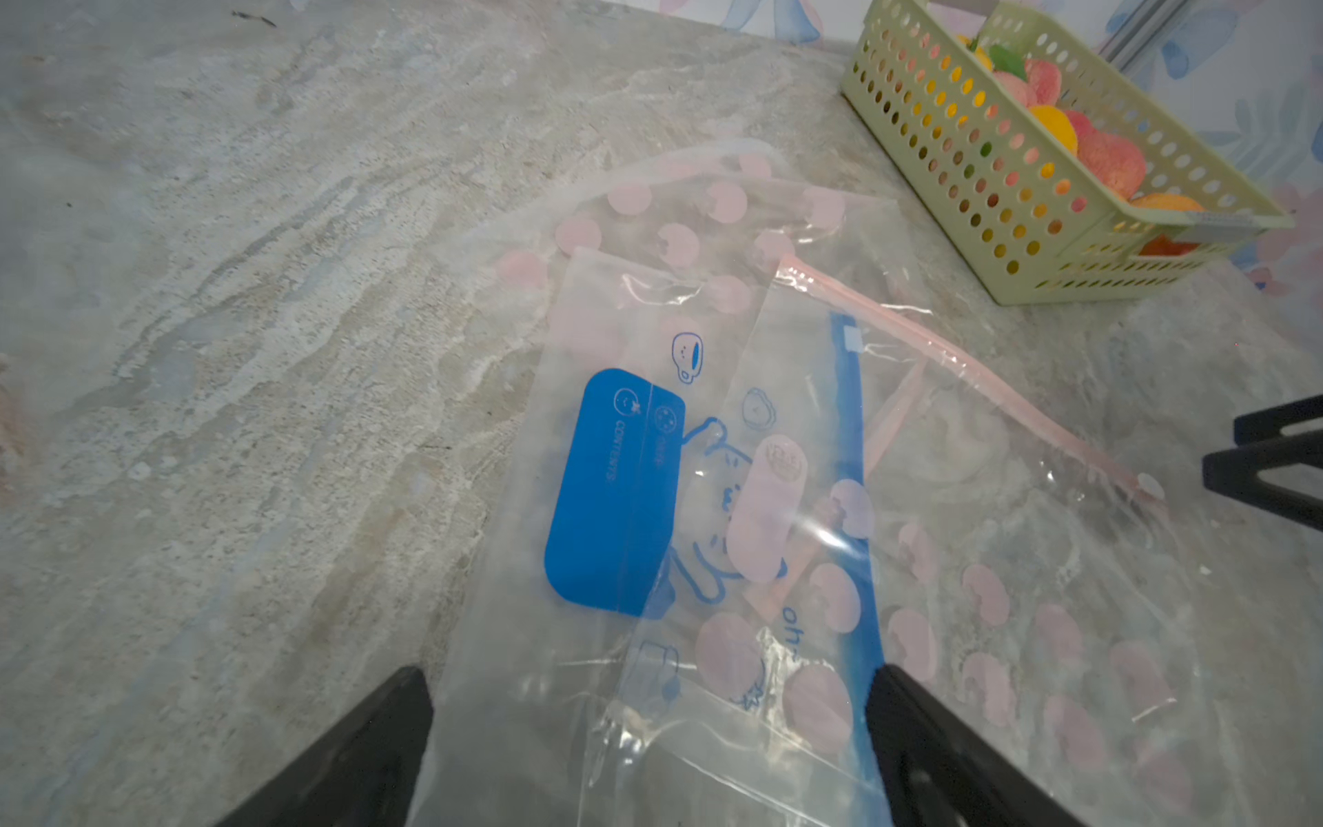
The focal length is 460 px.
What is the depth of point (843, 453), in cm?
22.9
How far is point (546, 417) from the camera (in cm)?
19.9
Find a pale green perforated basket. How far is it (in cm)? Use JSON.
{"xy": [952, 149], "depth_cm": 34.8}
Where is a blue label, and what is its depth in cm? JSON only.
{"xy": [614, 494], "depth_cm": 18.0}
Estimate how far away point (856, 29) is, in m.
0.52
